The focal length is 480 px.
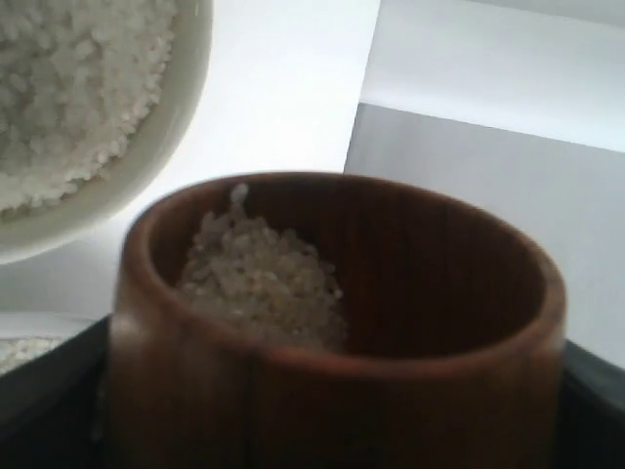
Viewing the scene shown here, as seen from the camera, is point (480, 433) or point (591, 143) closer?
point (480, 433)

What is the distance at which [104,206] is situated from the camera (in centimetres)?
13.9

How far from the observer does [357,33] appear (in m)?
0.330

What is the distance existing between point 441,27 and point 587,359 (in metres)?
0.288

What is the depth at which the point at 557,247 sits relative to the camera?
0.349 meters

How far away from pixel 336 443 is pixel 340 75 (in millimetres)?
297

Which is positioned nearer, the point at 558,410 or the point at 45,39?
the point at 558,410

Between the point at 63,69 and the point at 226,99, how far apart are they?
0.120 metres

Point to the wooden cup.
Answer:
(332, 323)

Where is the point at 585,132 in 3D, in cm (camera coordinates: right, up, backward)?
(16.7, 5.0, -29.6)

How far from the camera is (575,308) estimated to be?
1.131 feet

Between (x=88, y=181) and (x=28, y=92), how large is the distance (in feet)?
0.097

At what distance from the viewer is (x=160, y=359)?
0.064 meters

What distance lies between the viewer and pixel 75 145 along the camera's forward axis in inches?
5.33

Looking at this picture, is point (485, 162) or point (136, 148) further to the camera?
point (485, 162)

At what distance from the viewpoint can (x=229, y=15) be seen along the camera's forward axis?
0.743 ft

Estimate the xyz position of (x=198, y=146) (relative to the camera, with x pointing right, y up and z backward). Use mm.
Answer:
(-55, 34, -236)

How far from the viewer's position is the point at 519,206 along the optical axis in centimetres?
36.1
